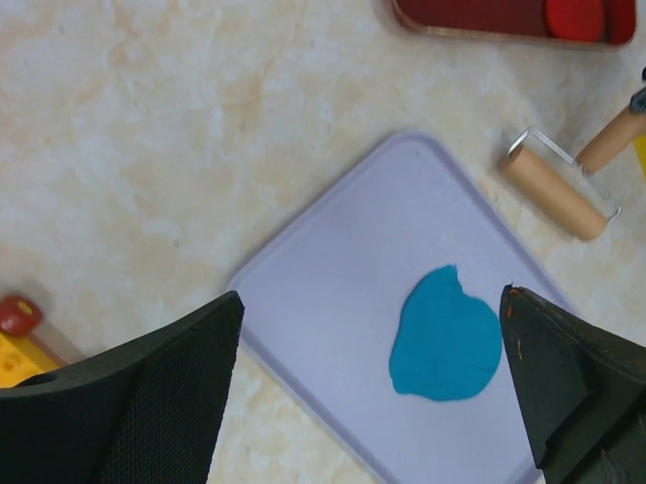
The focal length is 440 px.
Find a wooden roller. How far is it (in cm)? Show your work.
Position in the image: (526, 170)
Edges: (509, 156), (598, 235)
Size in pixels = √((598 - 509)² + (235 - 156)²) = 119 px
Physical size ≈ 10.7 cm
Depth = focal length × physical size / size in pixels = 440 × 10.7 / 119 = 39.6 cm
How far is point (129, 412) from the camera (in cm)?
7.6
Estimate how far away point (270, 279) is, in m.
0.33
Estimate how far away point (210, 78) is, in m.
0.33
